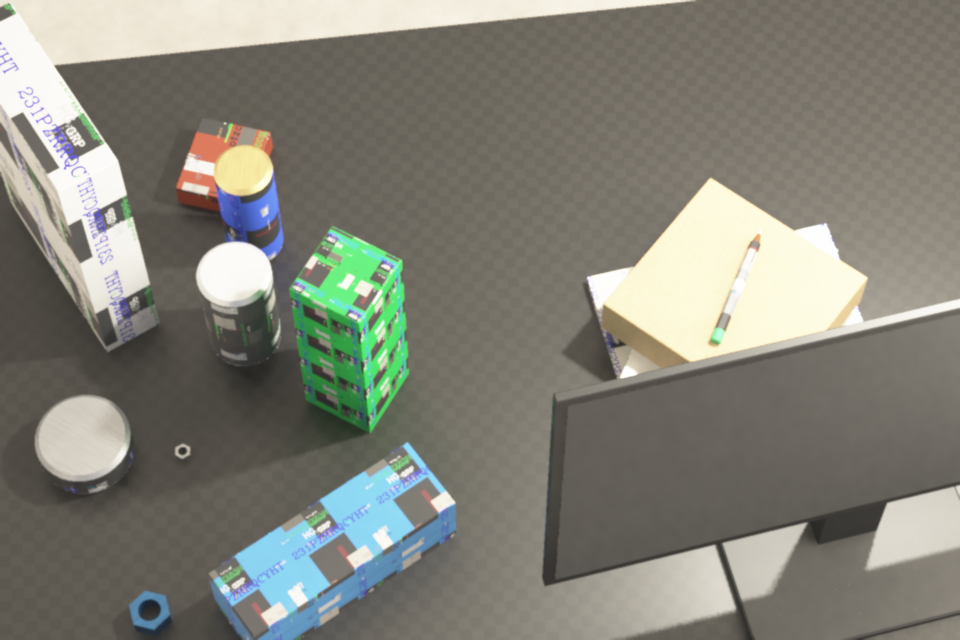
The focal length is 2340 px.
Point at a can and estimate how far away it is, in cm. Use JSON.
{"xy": [249, 199], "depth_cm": 209.5}
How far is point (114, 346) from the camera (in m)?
2.158
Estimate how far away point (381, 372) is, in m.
2.062
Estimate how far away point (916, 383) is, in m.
1.773
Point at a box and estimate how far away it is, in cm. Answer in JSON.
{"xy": [335, 550], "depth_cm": 199.0}
